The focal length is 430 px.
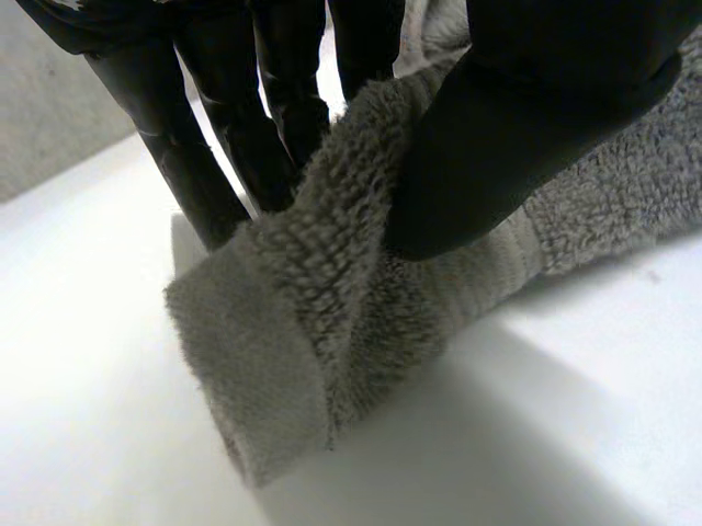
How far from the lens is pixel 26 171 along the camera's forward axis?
1.730 feet

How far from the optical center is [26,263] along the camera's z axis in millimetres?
356

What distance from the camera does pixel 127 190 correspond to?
431mm

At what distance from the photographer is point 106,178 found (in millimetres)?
474

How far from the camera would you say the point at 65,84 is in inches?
20.18

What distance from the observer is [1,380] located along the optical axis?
266mm

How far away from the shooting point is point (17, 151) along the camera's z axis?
1.691 ft

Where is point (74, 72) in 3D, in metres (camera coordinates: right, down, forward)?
(-0.334, -0.233, 0.512)

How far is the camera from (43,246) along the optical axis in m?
0.377

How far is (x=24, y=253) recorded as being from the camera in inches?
14.71

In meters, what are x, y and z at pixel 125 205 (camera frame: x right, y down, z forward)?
(-0.214, -0.058, 0.405)
